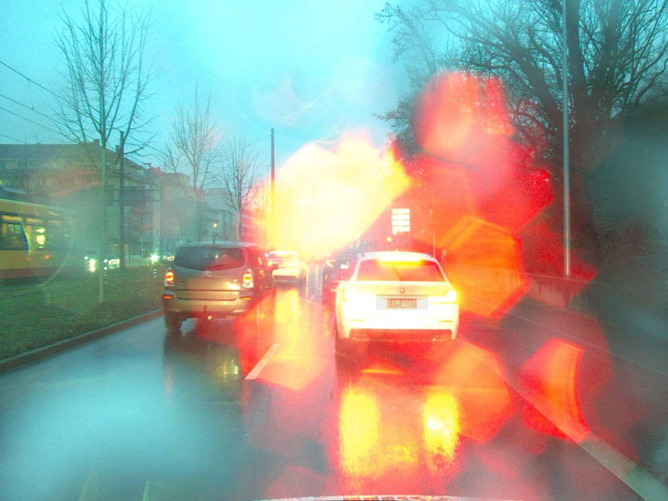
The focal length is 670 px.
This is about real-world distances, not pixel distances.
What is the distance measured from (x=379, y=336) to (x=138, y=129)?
30.3 feet

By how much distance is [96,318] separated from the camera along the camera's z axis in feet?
43.4

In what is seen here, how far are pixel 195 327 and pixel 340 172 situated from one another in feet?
185

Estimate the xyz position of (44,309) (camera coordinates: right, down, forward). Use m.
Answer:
(-6.73, 1.32, 15.99)

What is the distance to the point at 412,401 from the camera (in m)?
9.07

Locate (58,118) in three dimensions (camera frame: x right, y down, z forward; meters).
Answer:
(-6.14, -2.80, 15.30)

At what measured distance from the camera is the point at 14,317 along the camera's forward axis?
14.0 meters

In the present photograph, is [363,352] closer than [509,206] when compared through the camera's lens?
Yes

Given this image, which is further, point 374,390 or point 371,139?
point 371,139

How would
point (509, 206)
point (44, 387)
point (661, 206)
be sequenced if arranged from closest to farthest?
1. point (44, 387)
2. point (661, 206)
3. point (509, 206)

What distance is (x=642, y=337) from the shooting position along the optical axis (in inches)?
434

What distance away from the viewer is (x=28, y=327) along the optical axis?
12.0 m

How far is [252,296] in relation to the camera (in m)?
11.8

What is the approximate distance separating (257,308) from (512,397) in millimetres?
4822

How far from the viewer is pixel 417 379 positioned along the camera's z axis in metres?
9.09

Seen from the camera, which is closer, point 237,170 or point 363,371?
point 363,371

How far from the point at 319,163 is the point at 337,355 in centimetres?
5866

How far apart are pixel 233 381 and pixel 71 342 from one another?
105 inches

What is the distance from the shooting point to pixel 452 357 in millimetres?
9119

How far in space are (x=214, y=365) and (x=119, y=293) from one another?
10.8 m

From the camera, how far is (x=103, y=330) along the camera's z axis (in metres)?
11.6

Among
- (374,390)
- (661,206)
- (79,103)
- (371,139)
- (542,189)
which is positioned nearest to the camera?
(374,390)

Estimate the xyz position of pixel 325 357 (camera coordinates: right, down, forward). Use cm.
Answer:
(-11, 138, 916)
